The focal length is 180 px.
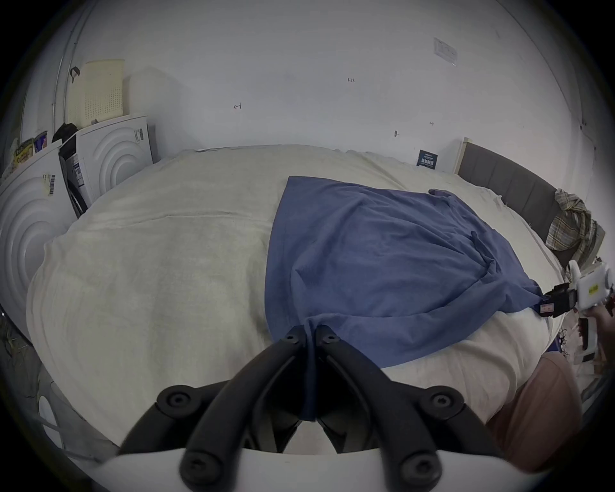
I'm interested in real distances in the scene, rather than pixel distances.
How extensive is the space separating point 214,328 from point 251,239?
13.8 centimetres

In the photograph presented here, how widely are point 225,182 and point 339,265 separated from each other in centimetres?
37.5

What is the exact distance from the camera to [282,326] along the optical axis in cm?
15.0

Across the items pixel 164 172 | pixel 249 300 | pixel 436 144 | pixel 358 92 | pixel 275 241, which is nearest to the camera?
pixel 249 300

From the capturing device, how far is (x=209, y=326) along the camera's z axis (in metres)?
0.15

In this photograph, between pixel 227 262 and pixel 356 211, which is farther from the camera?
pixel 356 211

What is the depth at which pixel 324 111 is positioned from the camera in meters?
0.87

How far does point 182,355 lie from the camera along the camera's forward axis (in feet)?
0.41

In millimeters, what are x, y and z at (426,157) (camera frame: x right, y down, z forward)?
(853, -639, 1035)

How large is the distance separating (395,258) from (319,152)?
0.76 meters

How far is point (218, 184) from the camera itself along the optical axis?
0.41 metres

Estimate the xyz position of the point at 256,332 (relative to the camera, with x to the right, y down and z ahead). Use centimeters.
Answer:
(-4.9, 8.1, 15.6)

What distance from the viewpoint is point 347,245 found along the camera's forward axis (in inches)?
9.04

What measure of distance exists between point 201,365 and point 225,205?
0.927 ft

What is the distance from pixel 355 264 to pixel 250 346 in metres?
0.14

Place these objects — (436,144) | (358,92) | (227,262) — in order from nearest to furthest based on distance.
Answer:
(227,262) < (358,92) < (436,144)

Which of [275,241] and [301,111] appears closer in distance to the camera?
[275,241]

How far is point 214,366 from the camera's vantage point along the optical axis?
0.410ft

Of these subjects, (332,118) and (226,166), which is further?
(332,118)

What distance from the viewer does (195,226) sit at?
26.9 cm

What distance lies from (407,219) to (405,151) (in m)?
1.06

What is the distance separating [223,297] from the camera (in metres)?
0.18

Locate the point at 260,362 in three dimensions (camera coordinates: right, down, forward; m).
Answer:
(-0.021, 0.050, 0.067)
